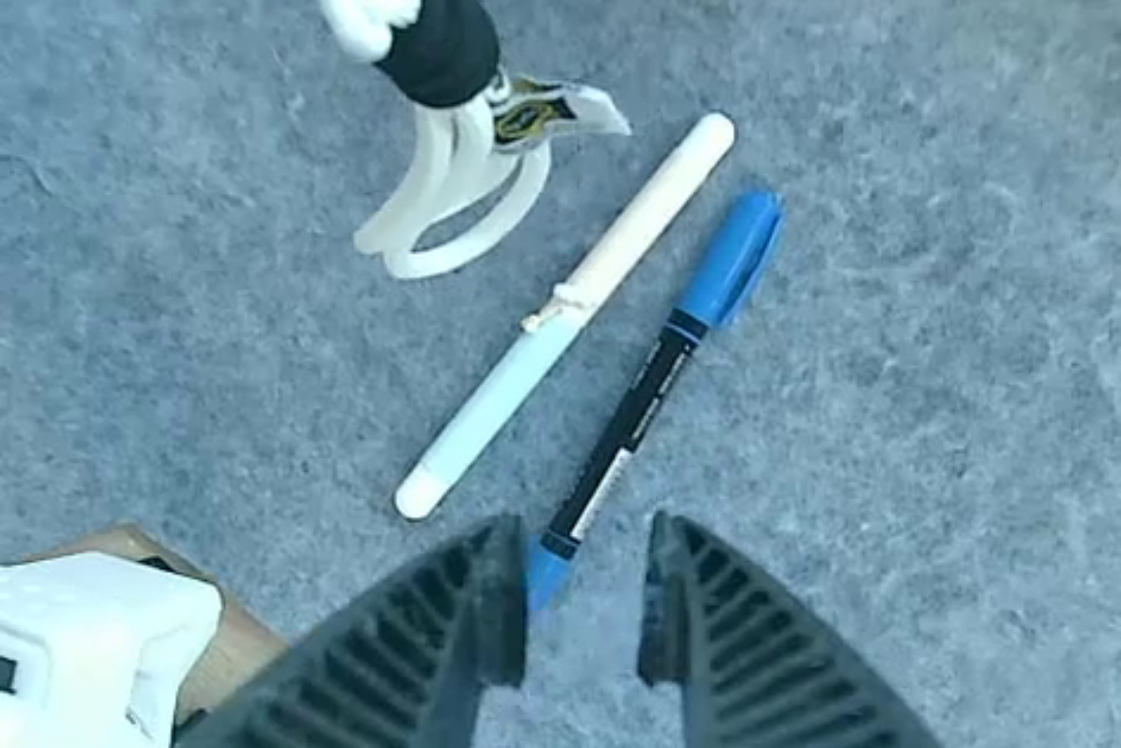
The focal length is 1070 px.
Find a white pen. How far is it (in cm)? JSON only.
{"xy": [547, 333], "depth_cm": 29.9}
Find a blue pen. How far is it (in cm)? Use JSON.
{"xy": [737, 255], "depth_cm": 29.6}
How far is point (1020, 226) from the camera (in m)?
0.30
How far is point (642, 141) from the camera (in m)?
0.31
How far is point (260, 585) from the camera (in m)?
0.31
